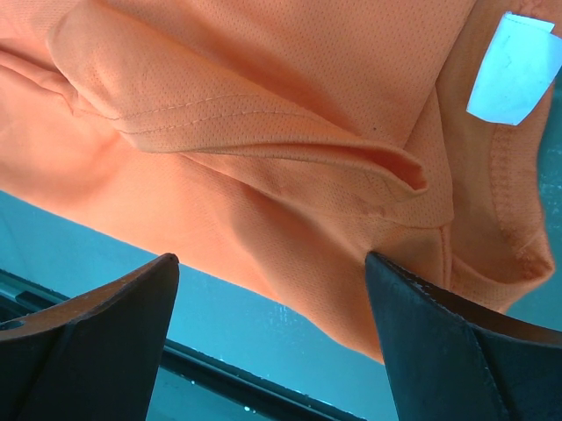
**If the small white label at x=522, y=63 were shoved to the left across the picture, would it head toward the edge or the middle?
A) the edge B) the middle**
B) the middle

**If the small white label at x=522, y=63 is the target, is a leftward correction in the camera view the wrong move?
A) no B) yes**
B) yes

